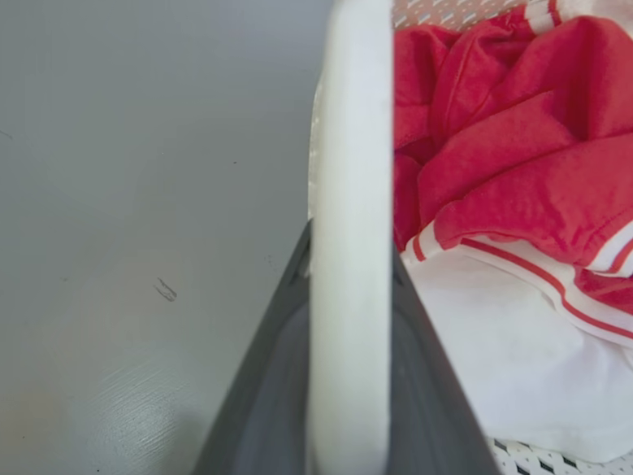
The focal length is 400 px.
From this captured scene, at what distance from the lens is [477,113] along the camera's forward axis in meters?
0.17

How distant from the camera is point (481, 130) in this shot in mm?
163

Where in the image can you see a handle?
(353,169)

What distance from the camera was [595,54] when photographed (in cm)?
15.0

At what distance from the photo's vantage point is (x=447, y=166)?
0.17 m

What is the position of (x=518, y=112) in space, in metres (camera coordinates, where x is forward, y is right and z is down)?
(0.160, 0.085, -0.052)

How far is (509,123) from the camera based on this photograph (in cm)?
16.0

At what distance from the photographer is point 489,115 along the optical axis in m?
0.17

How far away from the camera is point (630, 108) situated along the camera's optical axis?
0.486 ft

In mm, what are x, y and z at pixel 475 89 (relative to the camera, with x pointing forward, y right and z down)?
(172, 72, -67)

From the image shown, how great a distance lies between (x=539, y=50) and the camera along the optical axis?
16.1cm
